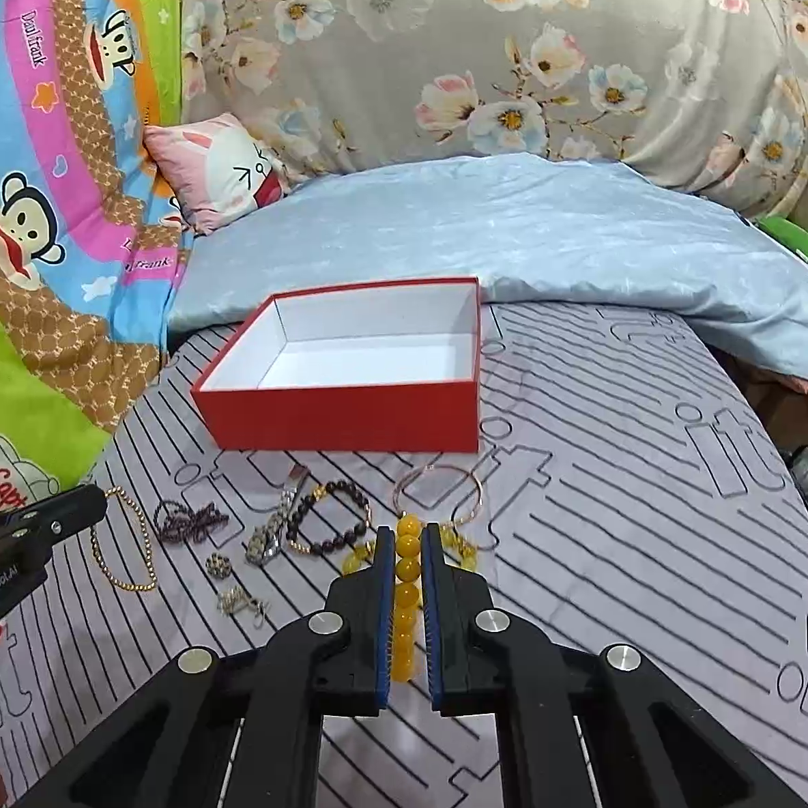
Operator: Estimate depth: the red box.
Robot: Roughly 414 millimetres.
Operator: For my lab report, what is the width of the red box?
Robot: Roughly 249 millimetres.
